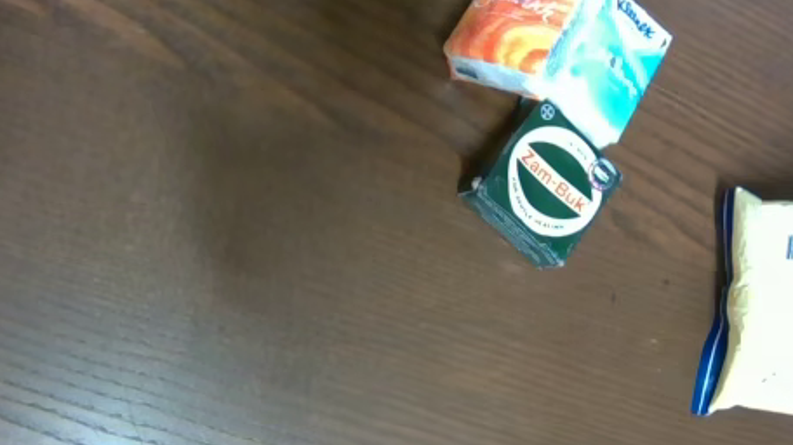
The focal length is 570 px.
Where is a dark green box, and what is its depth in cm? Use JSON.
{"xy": [539, 195], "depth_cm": 28.5}
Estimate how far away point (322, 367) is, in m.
0.280
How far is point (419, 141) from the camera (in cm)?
29.2
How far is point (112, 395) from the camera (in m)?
0.255
